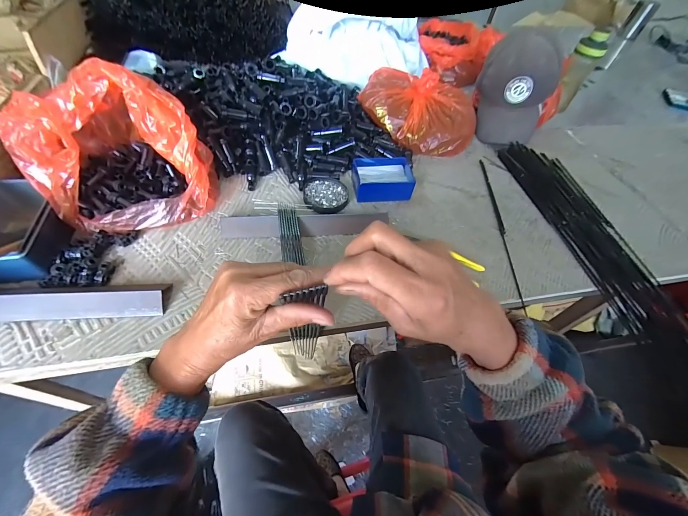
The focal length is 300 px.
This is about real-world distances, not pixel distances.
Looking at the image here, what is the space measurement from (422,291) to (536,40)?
802mm

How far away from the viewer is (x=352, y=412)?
1074 millimetres

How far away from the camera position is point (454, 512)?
1.269 feet

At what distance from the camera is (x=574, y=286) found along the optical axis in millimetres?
507

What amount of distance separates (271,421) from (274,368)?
19.84 inches

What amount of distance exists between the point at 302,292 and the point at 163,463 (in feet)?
0.493

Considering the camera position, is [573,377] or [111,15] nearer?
[573,377]

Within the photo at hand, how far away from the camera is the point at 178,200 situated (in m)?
0.492

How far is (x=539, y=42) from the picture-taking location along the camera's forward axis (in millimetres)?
665

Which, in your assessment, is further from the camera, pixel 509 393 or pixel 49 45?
pixel 49 45

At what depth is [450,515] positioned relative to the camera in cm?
38.3

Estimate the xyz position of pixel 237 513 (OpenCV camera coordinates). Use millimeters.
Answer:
(-164, 393, 456)

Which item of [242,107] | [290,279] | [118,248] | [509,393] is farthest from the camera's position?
[242,107]

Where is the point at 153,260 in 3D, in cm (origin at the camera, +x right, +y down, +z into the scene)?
(-29.6, 0.4, 46.1)

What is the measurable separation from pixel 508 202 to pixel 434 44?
584 millimetres

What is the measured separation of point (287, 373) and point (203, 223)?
0.692 meters

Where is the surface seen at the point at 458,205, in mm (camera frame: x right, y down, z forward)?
(233, -106, 604)

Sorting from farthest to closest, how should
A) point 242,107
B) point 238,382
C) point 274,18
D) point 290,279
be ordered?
point 238,382 > point 274,18 > point 242,107 > point 290,279

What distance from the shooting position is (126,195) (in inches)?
19.21

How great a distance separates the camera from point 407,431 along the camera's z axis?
1.662ft

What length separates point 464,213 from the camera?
0.592 meters

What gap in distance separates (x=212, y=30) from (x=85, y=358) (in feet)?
2.703

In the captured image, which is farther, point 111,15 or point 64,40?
point 111,15
